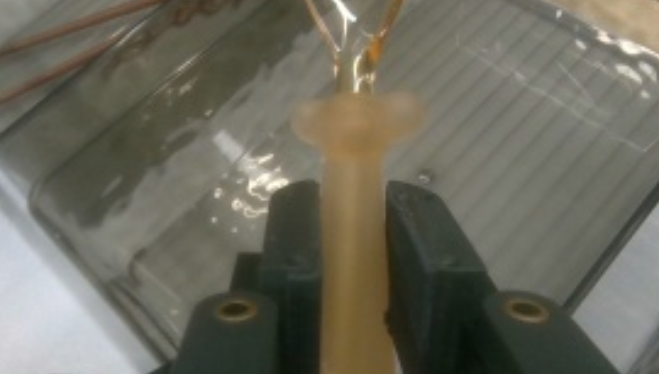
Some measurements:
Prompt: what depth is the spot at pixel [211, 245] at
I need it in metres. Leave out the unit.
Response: 0.245

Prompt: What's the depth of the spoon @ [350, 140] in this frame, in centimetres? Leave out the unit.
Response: 8.1

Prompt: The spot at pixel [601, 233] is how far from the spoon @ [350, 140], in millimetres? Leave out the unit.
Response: 190

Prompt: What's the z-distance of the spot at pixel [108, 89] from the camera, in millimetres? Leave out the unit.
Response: 212

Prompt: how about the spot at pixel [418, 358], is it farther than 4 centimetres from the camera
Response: yep

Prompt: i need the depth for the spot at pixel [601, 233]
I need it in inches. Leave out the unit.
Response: 9.1

